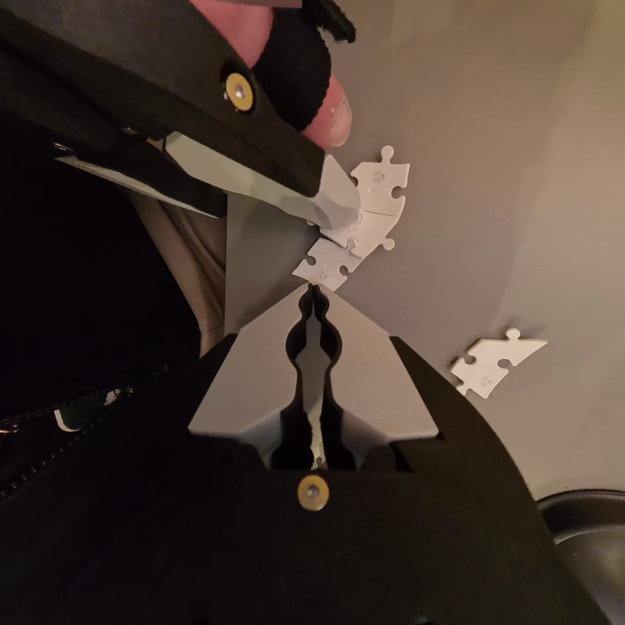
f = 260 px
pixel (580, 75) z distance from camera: 101 millimetres
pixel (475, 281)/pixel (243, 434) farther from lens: Pixel (475, 281)
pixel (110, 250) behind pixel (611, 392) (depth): 41 millimetres
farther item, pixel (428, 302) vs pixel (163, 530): Pixel (428, 302)
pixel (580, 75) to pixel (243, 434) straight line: 174 millimetres
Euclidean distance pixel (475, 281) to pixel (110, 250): 213 millimetres
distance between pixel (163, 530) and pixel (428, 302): 135 millimetres
